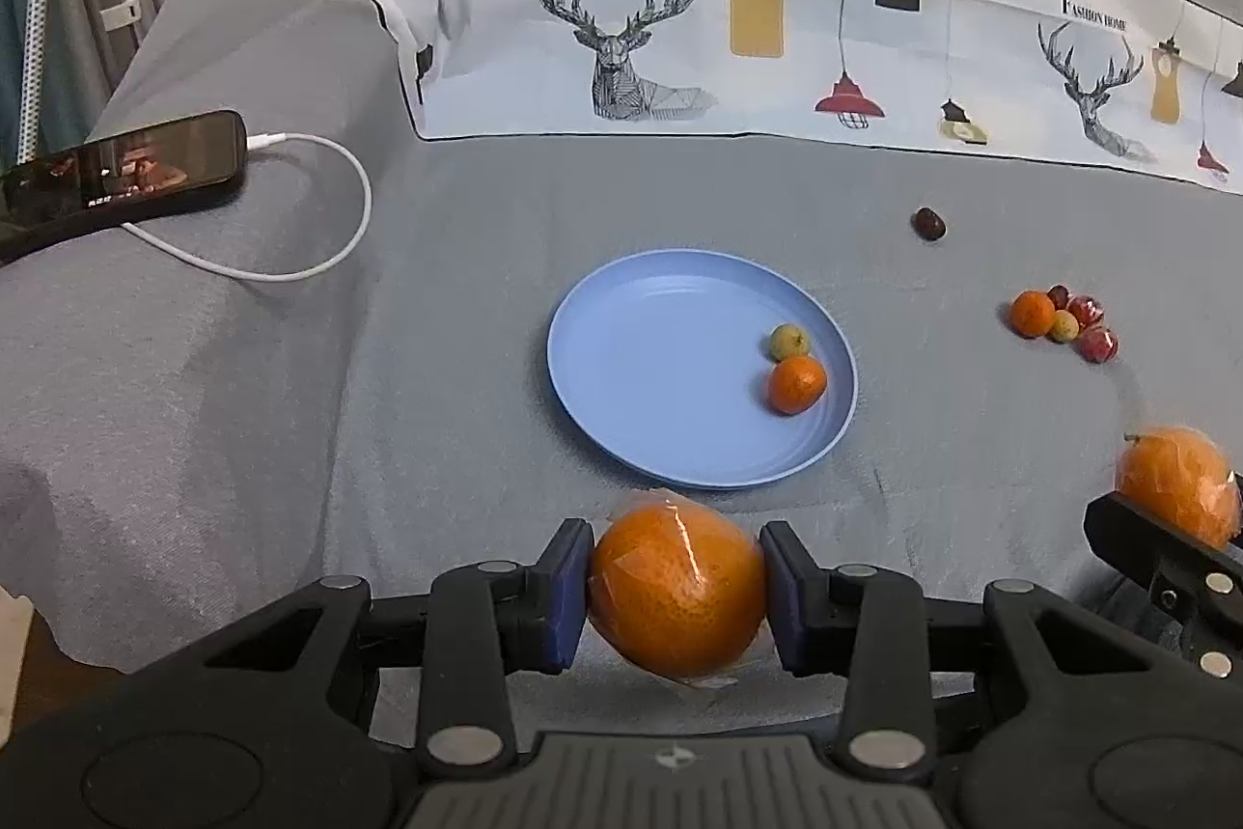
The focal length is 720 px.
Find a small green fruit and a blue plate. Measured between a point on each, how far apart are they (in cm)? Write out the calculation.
Small green fruit: pixel (787, 341), depth ≈ 47.3 cm
Blue plate: pixel (664, 415), depth ≈ 43.9 cm
Gap in the image plane ≈ 9.3 cm
Depth gap = 47.3 − 43.9 = 3.4 cm
Straight-line distance = √(gap in the image plane² + depth gap²) = √(9.3² + 3.4²) = 9.9 cm
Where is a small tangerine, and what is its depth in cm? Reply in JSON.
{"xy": [796, 386], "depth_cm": 43.8}
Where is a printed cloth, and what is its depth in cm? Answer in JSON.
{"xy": [799, 29], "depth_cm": 71.5}
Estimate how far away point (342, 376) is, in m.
0.405
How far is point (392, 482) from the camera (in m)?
0.387
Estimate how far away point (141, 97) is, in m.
0.350
